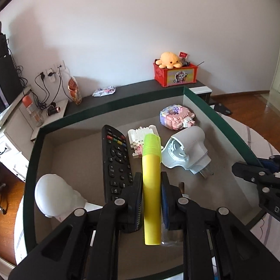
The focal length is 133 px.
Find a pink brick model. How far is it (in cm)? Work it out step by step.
Location: (177, 117)
Opposite edges: (159, 118), (194, 115)
Apparent span = sqrt((194 - 159)^2 + (118 - 115)^2) = 35 px
True span: about 6.0 cm
Distance from the camera = focal length * true span / apparent span = 133 * 6.0 / 35 = 22.8 cm
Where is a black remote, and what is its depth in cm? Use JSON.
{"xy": [115, 159], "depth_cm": 16.0}
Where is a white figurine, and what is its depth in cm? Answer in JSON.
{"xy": [53, 196], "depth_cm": 9.9}
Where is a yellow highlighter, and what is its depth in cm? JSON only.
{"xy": [151, 183], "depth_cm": 9.5}
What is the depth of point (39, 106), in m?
0.826
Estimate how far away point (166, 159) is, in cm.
17.6
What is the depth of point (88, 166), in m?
0.186
